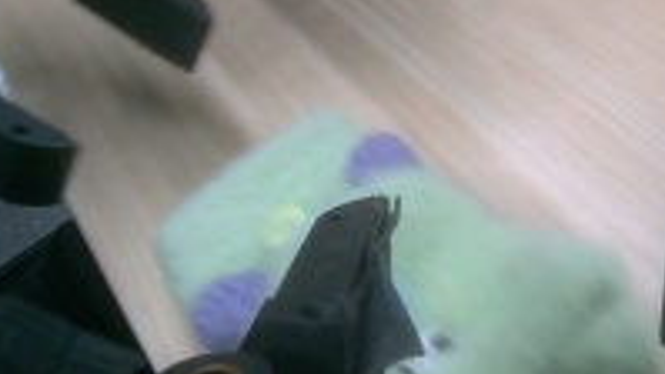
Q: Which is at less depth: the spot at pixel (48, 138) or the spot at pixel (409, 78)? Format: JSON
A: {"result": "spot at pixel (48, 138)"}
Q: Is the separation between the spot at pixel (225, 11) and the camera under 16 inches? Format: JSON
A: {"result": true}
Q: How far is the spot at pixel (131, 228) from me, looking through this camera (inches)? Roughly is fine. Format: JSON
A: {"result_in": 10}
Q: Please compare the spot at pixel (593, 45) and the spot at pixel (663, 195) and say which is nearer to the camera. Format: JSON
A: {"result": "spot at pixel (663, 195)"}
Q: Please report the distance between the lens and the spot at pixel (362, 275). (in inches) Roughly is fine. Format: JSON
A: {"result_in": 3}
